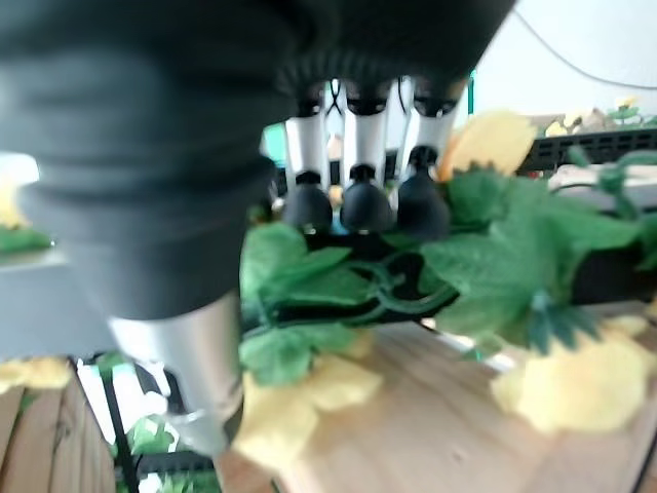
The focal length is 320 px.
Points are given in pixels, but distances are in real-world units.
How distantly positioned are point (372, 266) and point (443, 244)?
23 millimetres

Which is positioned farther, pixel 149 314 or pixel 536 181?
pixel 536 181

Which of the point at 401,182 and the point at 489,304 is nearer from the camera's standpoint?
the point at 489,304

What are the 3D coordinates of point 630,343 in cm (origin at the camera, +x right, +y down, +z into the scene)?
(9.6, 2.4, 9.7)

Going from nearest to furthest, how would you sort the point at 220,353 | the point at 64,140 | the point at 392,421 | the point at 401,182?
1. the point at 64,140
2. the point at 220,353
3. the point at 401,182
4. the point at 392,421

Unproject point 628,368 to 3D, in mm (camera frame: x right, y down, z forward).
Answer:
(94, 31, 95)

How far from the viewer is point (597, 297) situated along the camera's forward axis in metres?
0.102

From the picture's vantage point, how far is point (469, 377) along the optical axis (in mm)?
172

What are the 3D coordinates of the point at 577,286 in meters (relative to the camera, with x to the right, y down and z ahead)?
(0.082, 0.007, 0.101)

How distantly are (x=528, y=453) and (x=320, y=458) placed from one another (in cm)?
8.6

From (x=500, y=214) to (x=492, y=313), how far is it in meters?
0.031

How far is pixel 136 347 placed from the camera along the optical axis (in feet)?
0.213

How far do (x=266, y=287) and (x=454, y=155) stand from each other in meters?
0.096

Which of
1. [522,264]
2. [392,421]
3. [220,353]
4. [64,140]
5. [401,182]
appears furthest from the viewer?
[392,421]

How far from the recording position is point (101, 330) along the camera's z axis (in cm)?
10.9

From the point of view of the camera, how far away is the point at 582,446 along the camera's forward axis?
0.125m

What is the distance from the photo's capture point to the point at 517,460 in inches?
5.21

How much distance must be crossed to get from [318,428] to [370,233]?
9.4 centimetres

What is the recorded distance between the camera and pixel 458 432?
15.0 cm

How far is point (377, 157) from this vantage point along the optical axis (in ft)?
0.429

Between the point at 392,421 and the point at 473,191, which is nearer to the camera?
the point at 473,191

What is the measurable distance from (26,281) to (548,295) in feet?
0.517

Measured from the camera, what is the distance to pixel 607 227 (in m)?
0.094
